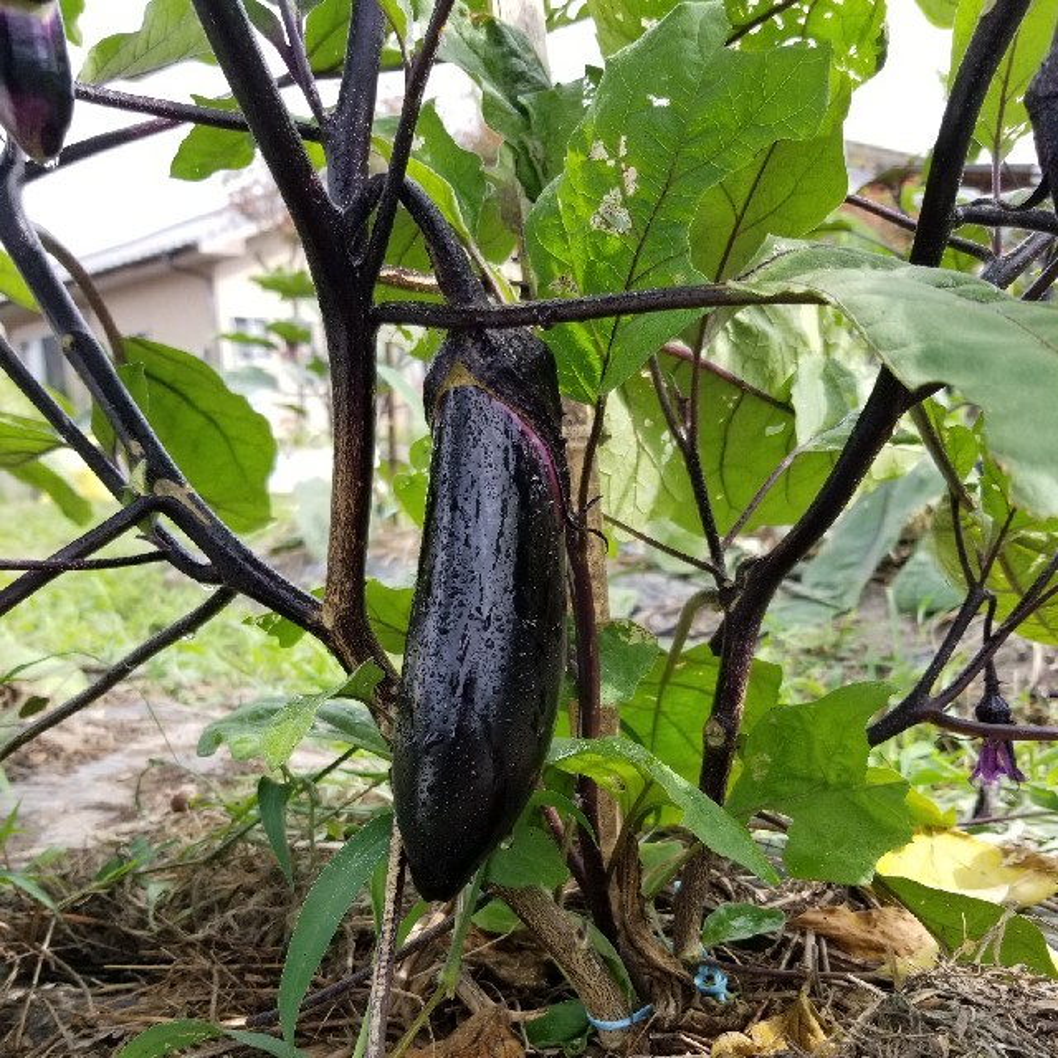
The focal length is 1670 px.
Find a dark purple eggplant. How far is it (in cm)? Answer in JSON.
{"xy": [483, 609], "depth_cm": 54.6}
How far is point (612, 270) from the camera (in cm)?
59.0
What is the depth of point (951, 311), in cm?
48.5
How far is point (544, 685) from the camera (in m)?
0.553
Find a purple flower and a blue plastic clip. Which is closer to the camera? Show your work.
Purple flower: pixel (996, 748), depth ≈ 72.9 cm
Blue plastic clip: pixel (624, 1020), depth ≈ 64.4 cm
Compare the depths: 64.4 < 72.9
Answer: blue plastic clip
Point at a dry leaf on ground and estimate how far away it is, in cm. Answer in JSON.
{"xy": [872, 933], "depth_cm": 73.5}
